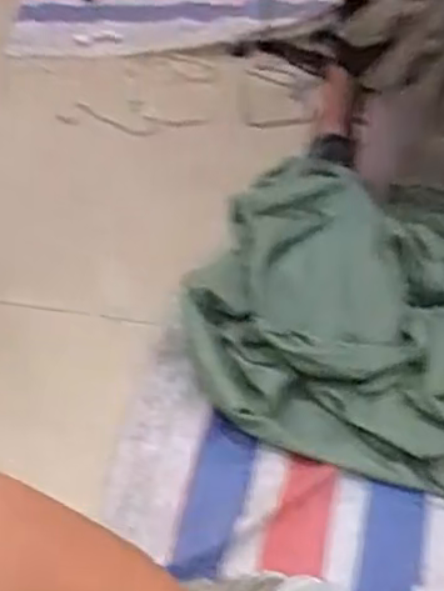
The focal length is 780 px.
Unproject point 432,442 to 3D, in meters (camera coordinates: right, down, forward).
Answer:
(0.267, 0.189, 0.974)

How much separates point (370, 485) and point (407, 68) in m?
0.575

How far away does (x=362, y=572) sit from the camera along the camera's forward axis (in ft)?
2.792

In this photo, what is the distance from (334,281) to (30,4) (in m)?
1.157

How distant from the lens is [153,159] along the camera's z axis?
64.88 inches

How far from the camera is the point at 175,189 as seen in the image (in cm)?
168.8

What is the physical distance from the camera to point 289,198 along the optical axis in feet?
3.977

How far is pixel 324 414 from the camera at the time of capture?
39.67 inches

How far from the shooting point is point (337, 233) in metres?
1.187

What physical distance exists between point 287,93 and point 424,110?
20.42 inches

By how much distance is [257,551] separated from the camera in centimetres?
88.2

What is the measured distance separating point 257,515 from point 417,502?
7.80 inches

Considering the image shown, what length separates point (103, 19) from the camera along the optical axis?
187.1 centimetres

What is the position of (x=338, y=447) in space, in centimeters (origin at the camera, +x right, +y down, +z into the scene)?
(14.9, 19.7, 97.7)

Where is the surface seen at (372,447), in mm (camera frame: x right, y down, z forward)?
(192, 197, 978)

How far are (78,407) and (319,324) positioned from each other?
361 mm

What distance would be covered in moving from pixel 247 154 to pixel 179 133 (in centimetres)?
14.0

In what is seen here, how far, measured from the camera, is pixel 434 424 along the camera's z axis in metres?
0.989
